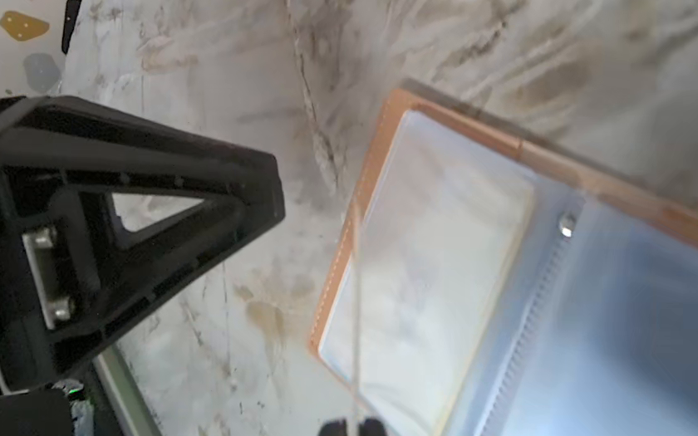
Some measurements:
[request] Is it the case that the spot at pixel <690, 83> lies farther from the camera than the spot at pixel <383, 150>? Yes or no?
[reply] No
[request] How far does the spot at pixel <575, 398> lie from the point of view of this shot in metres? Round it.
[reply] 0.16 meters
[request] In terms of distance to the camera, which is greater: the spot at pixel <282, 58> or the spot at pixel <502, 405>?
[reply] The spot at pixel <282, 58>
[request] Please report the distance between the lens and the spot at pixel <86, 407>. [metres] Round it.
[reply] 0.36 meters
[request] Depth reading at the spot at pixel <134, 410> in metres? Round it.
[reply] 0.35 meters
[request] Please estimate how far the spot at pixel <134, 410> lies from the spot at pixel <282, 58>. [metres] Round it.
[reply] 0.22 meters
